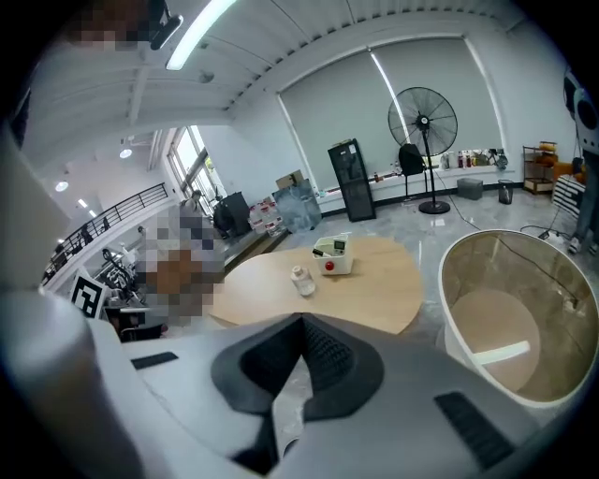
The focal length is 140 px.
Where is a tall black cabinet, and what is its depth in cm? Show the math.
Position in the image: (351, 181)
Opposite edges: (339, 186), (367, 177)
Size in the image = √((367 - 339)² + (186 - 177)²) = 29 px
Physical size ≈ 38.1 cm
Depth = focal length · physical size / size in the image = 140 · 38.1 / 29 = 183.9 cm
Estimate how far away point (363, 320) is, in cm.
31.7
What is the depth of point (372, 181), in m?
2.212
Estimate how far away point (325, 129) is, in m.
2.061
